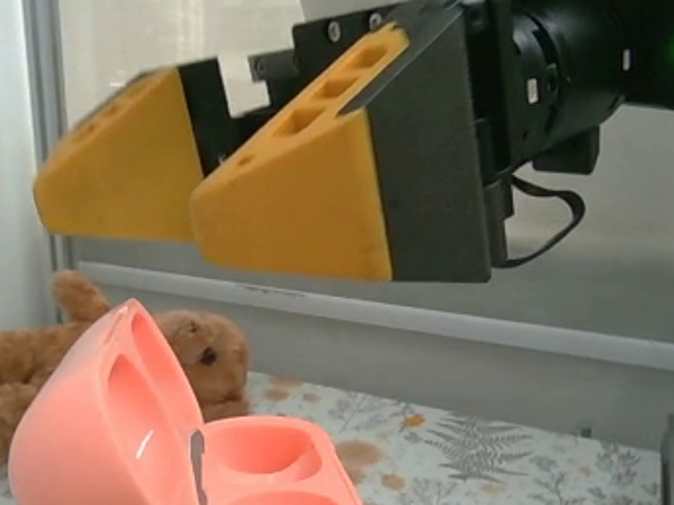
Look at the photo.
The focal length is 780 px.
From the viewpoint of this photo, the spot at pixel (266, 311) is 970 mm away.
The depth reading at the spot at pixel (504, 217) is 195 mm.
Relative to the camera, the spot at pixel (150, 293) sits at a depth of 1021 mm.
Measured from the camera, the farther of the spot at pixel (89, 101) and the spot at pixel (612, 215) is the spot at pixel (89, 101).
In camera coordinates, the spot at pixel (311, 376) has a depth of 964 mm.
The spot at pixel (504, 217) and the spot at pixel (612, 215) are 665 mm apart.
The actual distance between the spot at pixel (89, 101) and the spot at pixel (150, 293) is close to 257 mm.
